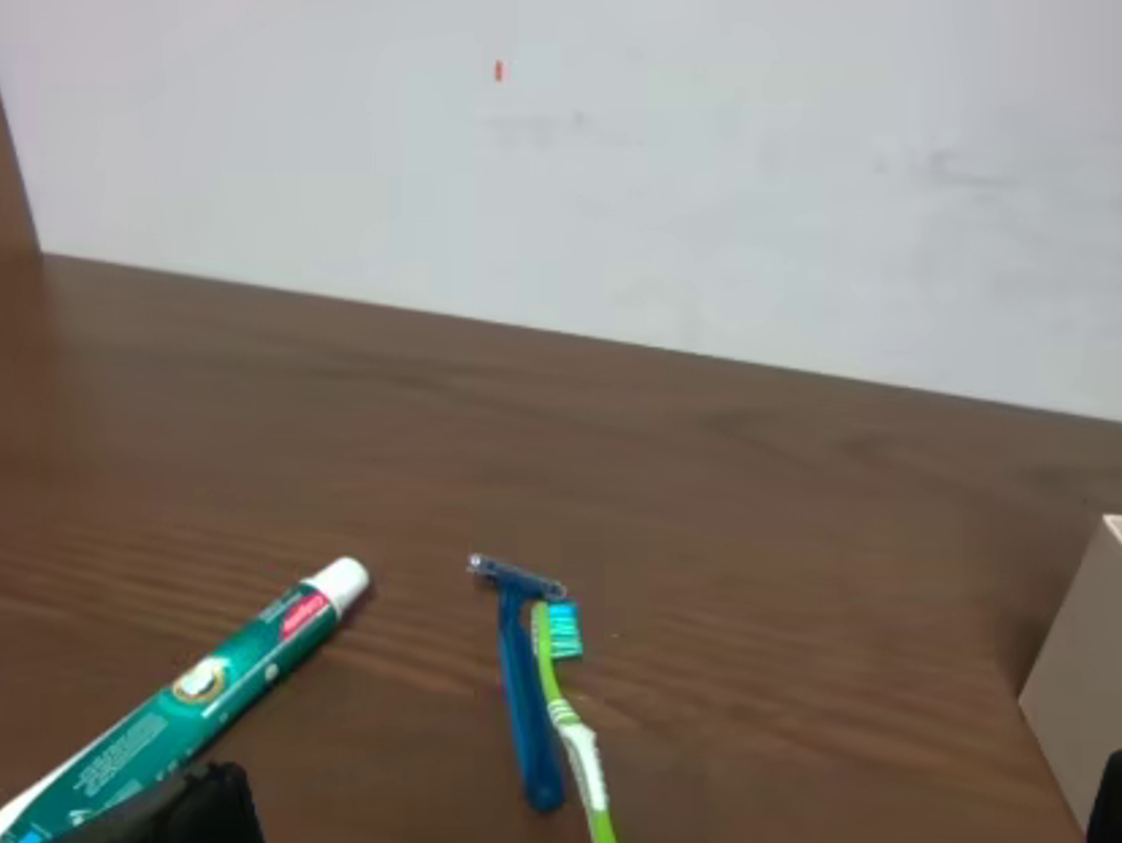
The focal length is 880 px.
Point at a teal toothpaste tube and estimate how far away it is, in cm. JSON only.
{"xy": [163, 733], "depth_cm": 28.3}
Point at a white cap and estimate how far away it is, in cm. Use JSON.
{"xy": [342, 578], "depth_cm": 34.7}
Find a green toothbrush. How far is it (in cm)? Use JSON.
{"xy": [554, 613], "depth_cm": 35.8}
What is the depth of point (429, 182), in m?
0.58
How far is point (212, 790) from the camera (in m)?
0.09
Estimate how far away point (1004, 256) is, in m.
0.55
